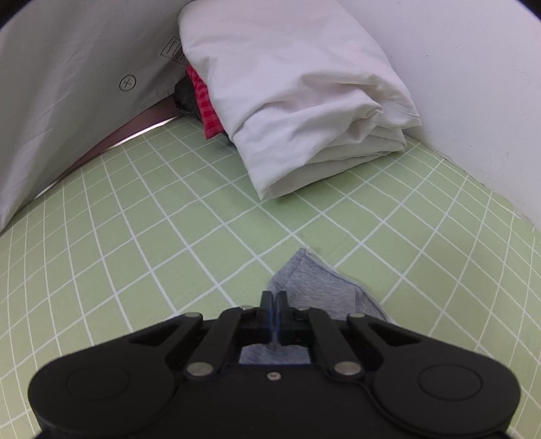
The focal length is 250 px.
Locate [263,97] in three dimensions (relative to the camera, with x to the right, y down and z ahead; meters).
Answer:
(-0.012, -0.111, 0.183)

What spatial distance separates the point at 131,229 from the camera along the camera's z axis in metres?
0.218

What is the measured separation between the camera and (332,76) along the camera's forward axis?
0.186m

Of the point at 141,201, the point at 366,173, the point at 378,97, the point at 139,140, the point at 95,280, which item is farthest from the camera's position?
the point at 139,140

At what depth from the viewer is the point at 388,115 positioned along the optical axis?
0.229 m

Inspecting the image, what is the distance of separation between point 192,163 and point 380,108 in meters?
0.219

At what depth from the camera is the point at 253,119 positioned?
191mm

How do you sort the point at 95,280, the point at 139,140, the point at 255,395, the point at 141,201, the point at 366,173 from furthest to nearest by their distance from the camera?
the point at 139,140 → the point at 366,173 → the point at 141,201 → the point at 95,280 → the point at 255,395

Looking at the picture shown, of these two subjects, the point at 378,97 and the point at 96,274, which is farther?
the point at 378,97

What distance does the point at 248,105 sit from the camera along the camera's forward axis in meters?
0.189

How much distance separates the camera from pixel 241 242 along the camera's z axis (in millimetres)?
209

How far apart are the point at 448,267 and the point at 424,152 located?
0.681ft

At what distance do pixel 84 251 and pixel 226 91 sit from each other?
21.0 cm

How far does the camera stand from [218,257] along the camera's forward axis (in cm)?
19.9

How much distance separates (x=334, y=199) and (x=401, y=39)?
279 millimetres

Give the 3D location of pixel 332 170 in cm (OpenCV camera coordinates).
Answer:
(5.7, -6.8, 25.7)

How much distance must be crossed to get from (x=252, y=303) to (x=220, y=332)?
0.334 ft

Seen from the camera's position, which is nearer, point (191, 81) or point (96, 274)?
point (96, 274)

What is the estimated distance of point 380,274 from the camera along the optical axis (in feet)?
0.623

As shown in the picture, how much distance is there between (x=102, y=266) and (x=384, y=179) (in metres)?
0.309

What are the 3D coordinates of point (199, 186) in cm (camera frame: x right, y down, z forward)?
(-8.4, -5.1, 25.5)

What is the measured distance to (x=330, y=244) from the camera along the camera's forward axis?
20.9cm
